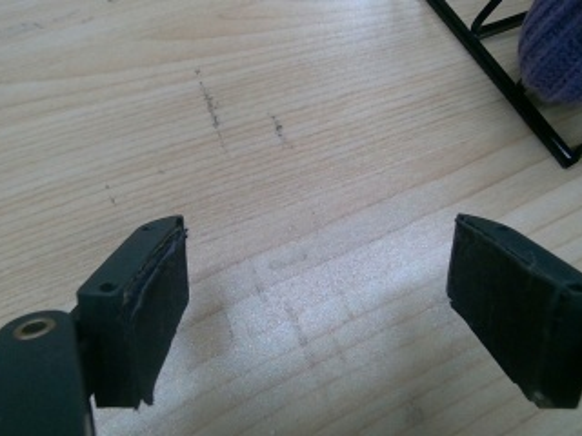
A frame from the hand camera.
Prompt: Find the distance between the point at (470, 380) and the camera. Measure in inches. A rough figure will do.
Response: About 5 in

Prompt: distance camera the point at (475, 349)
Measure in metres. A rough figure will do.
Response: About 0.12 m

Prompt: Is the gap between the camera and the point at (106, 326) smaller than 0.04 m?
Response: No

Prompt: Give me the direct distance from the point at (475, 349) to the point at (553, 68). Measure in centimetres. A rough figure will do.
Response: About 9 cm

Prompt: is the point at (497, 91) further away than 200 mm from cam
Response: No

